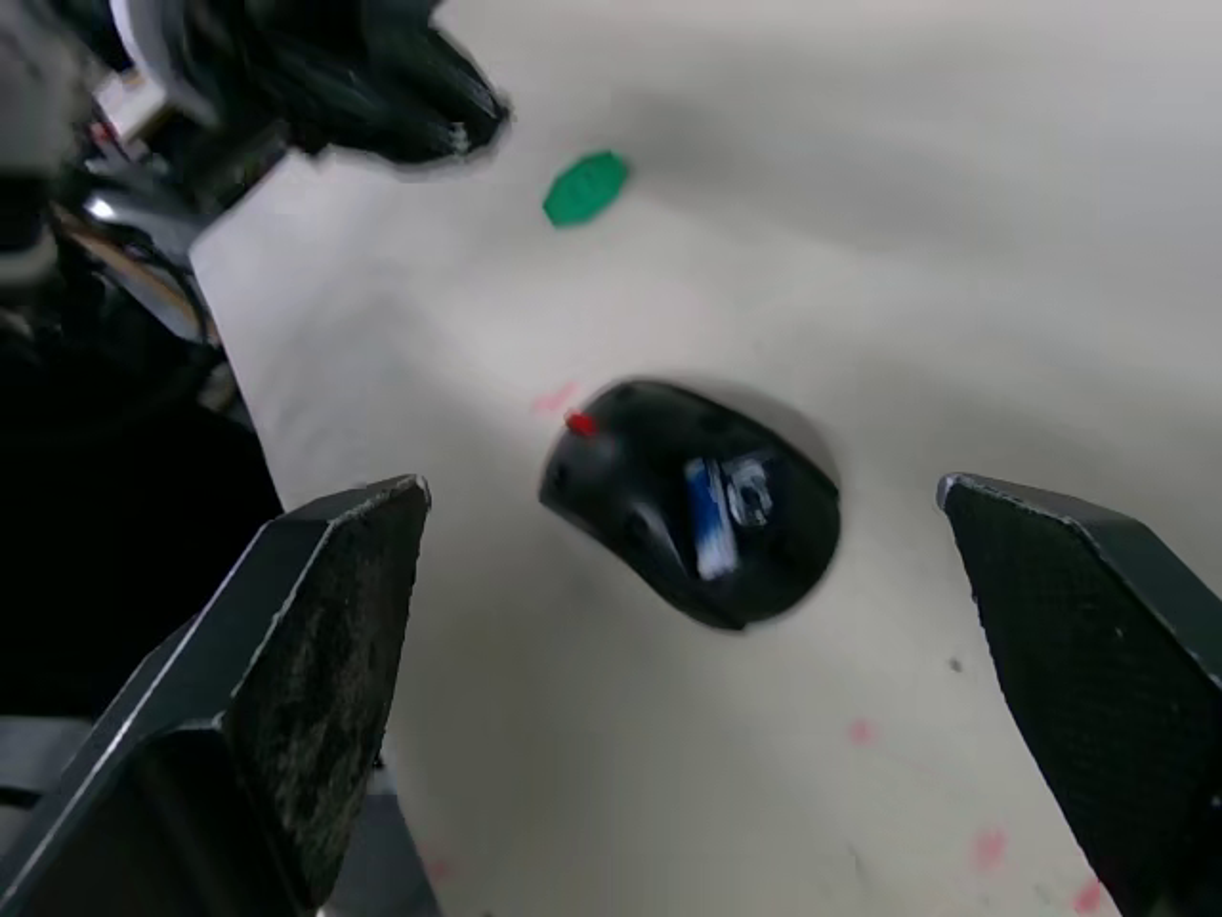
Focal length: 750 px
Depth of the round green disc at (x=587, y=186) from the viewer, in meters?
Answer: approximately 0.358 meters
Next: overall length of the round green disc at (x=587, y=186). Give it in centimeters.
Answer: approximately 4.5 centimeters
